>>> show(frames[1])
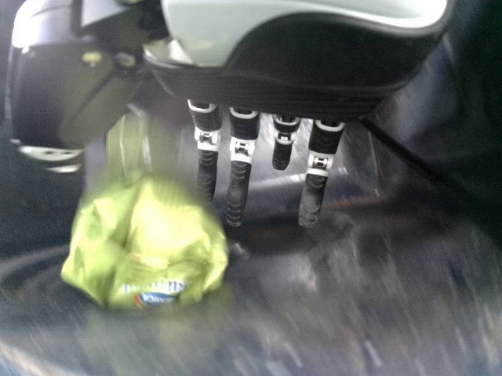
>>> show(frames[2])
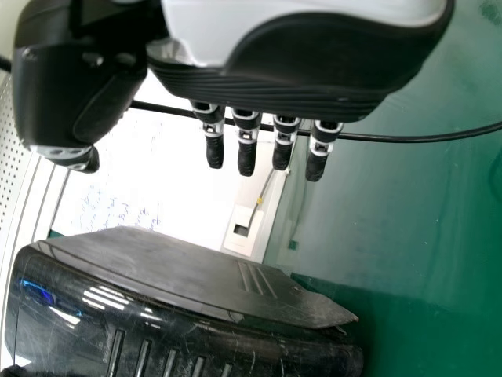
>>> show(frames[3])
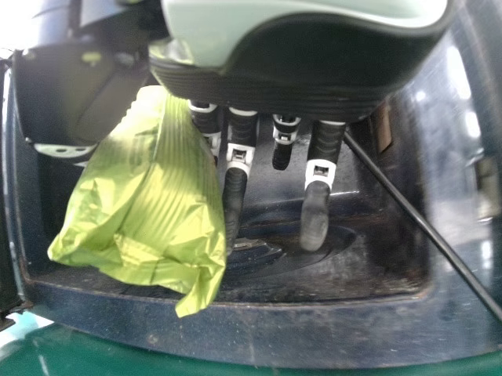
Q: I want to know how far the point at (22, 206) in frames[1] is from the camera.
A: approx. 20.5 cm
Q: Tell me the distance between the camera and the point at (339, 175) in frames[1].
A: approx. 28.9 cm
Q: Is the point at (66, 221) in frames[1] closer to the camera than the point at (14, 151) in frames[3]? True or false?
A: false
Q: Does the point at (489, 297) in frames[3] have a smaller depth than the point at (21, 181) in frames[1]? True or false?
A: true
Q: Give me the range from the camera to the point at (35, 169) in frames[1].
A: approx. 22.4 cm
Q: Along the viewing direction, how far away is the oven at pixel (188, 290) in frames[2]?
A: approx. 20.5 cm
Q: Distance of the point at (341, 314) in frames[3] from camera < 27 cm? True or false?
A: true
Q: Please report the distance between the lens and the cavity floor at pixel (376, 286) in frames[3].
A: approx. 12.9 cm
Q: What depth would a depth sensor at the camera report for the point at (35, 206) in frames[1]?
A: approx. 21.8 cm
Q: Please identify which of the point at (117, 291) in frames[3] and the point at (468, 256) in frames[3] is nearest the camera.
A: the point at (468, 256) in frames[3]
